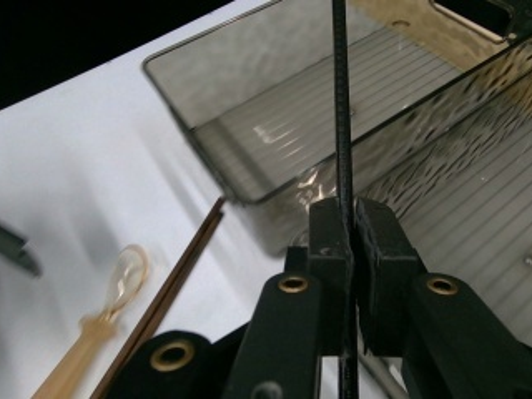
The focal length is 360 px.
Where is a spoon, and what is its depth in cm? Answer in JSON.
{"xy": [133, 261], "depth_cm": 25.6}
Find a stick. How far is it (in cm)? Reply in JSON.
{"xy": [162, 301], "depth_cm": 23.7}
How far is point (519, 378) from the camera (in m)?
0.047
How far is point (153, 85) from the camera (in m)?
0.238
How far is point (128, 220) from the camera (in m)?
0.276
